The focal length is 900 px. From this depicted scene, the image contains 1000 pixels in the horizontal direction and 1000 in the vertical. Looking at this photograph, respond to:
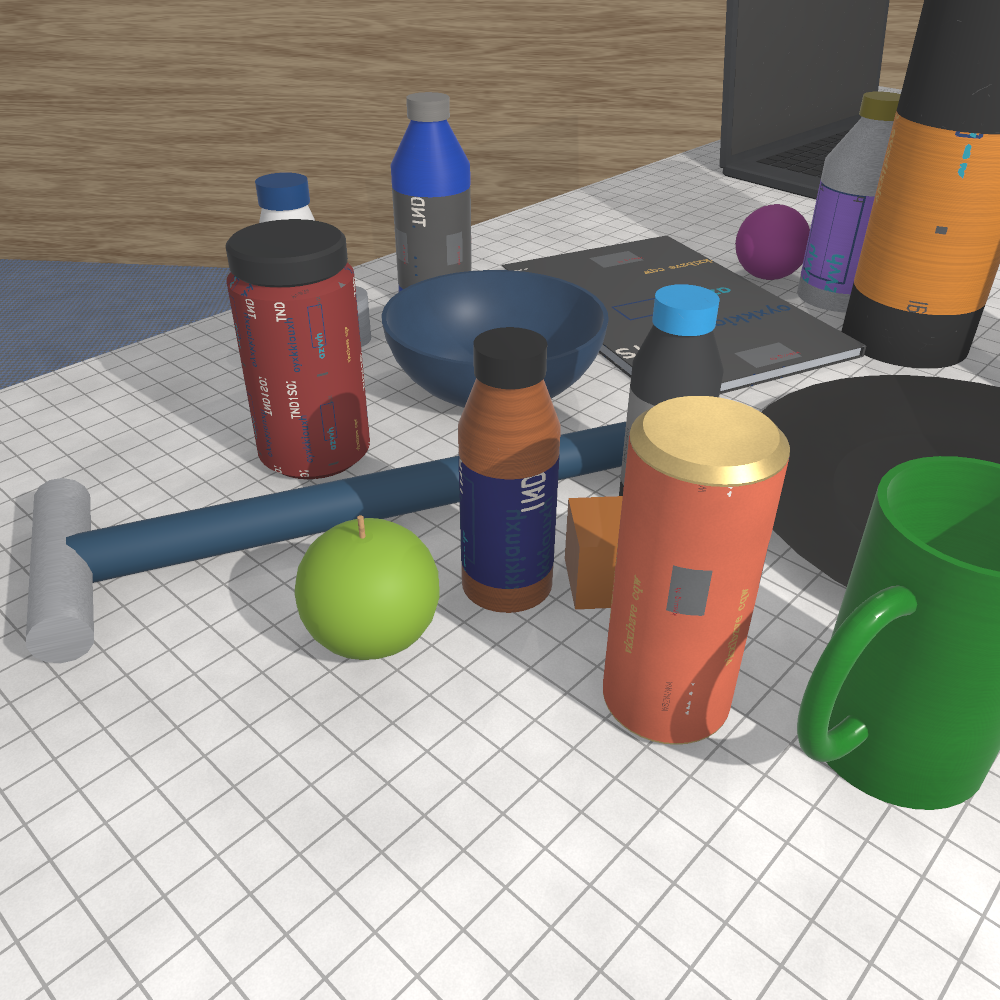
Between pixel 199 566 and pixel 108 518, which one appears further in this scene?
pixel 108 518

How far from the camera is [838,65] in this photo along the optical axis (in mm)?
1065

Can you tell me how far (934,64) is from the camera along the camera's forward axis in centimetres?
53.1

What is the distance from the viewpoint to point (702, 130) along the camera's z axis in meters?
2.813

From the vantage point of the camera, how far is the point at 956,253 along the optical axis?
573 mm

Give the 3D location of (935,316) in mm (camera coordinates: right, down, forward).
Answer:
(291, -123, 599)

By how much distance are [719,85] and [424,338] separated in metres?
2.524

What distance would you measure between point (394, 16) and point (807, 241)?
2.410 m

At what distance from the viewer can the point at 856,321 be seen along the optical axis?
0.637 metres

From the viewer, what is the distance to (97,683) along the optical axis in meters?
0.384

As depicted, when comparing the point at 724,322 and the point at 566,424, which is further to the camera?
the point at 724,322

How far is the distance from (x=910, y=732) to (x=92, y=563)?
35.6 cm

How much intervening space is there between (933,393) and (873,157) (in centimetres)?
18.9

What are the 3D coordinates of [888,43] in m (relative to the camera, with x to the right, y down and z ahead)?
(1.141, -1.340, 2.629)

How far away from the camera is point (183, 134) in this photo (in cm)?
295.5

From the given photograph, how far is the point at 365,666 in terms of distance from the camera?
39.3 cm

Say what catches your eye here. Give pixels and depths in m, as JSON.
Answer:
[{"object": "jar", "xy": [299, 345], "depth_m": 0.454}]

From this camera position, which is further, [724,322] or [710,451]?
[724,322]
